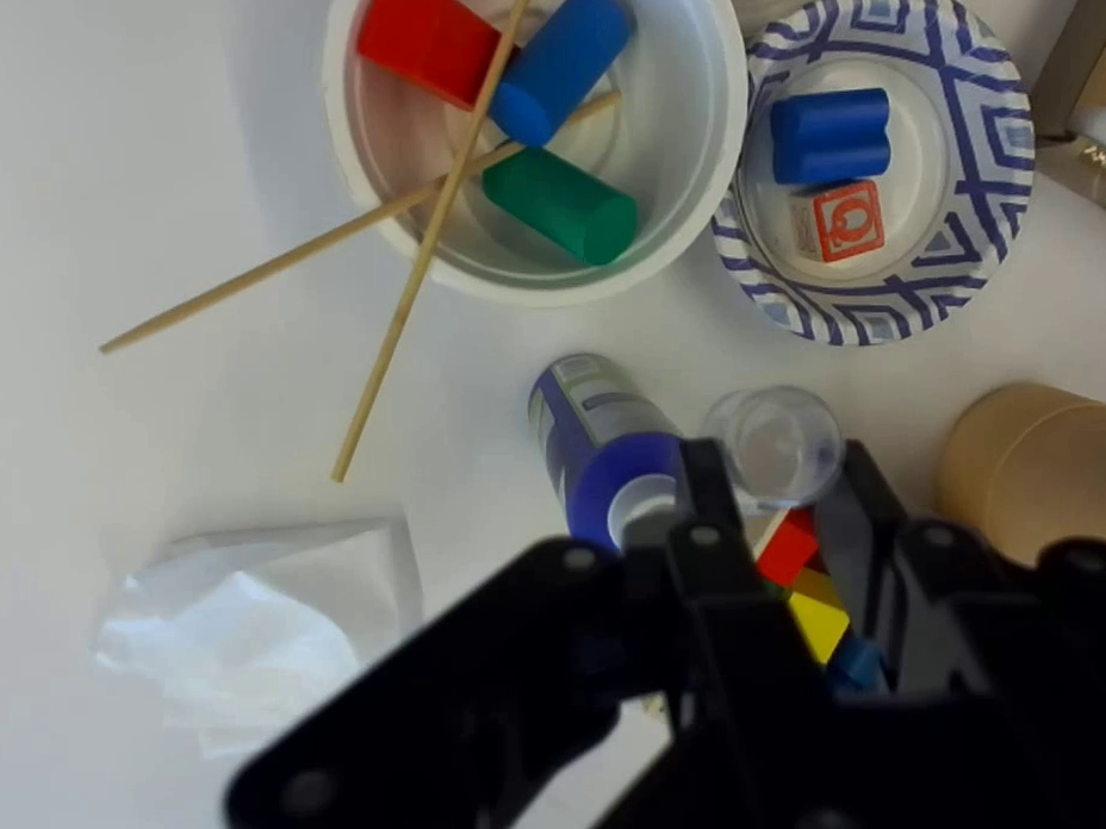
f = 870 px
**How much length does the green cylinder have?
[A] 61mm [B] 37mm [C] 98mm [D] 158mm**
[A] 61mm

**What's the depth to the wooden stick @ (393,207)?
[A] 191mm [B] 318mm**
[B] 318mm

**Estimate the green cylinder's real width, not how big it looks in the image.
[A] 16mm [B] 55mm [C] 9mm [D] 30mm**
[D] 30mm

